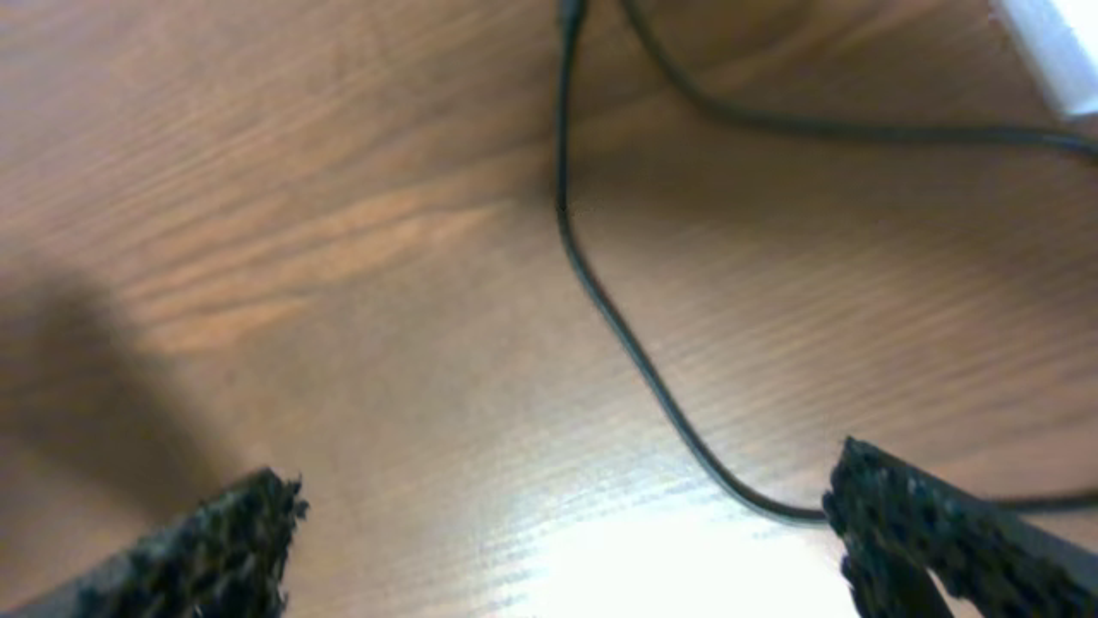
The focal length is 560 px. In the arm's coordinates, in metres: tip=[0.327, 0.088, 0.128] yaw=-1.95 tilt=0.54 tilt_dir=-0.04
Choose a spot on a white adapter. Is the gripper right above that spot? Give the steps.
White adapter: pixel (1061, 33)
Spot straight below the gripper: (610, 416)
Offset right in the picture: about 0.153 m
Offset up in the picture: about 0.134 m
Picture right, in the arm's axes = (cos(yaw), sin(yaw)) = (cos(-1.95), sin(-1.95)) = (-0.370, -0.929)
Picture up, in the arm's axes = (-sin(yaw), cos(yaw)) = (0.929, -0.370)
Move = offset right * picture right + offset up * picture up = 0.153 * (-0.370, -0.929) + 0.134 * (0.929, -0.370) = (0.068, -0.192) m
Goal = tip + move = (0.327, 0.088) + (0.068, -0.192) = (0.395, -0.104) m
Distance to move = sqrt(0.068^2 + (-0.192)^2) = 0.204 m
Lined up (within 0.02 m)? 0.204 >= 0.02, so no
